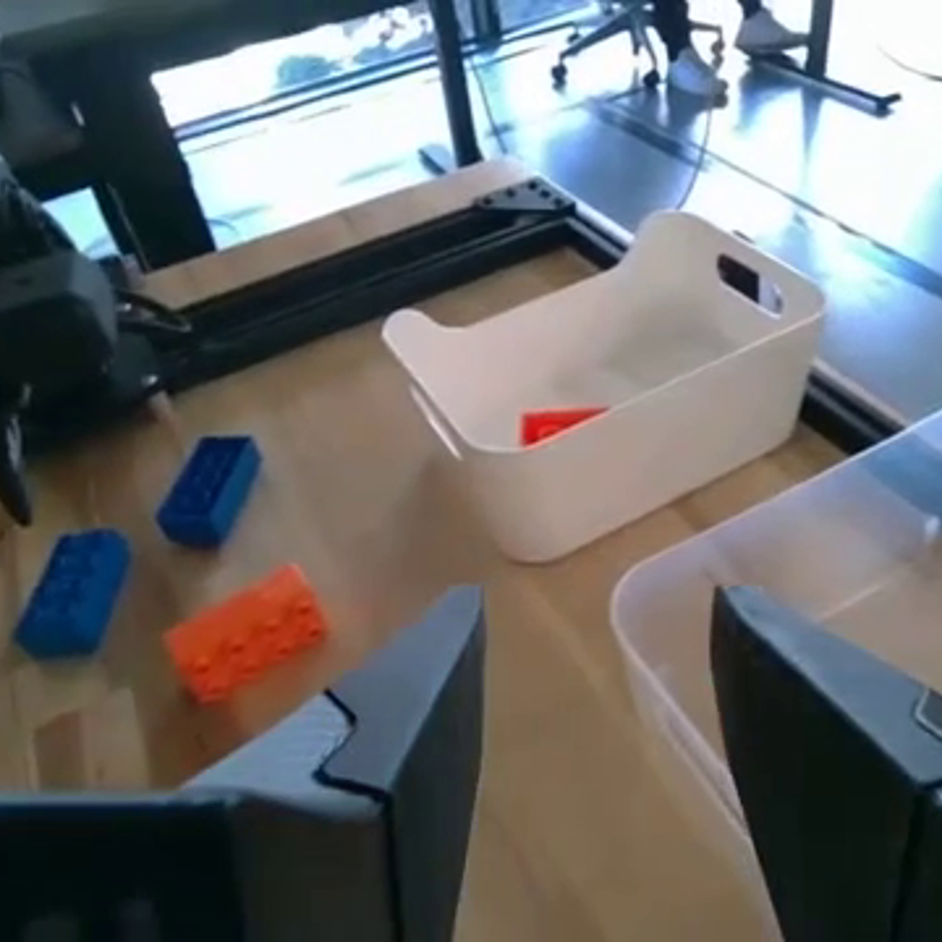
Operator: how far do I still have to push forward to be even with the orange block at pixel [239, 637]
No need to be exact. Tell me briefly.
Robot: Approximately 22 cm.
Operator: In this picture, how far from the camera is the blue block at pixel [205, 501]? No need to be exact. Tell me briefly.
Robot: Maybe 44 cm.
Operator: The gripper needs to line up with the blue block at pixel [205, 501]; what side-to-side move does that take? No need to be exact. Tell me briefly.
Robot: Approximately 18 cm left.
Operator: If I want the fingers aimed exactly at the orange block at pixel [239, 637], how do I shift them without going forward? No need to be exact. Answer in a sentence.
Robot: Move 14 cm left and 14 cm down.
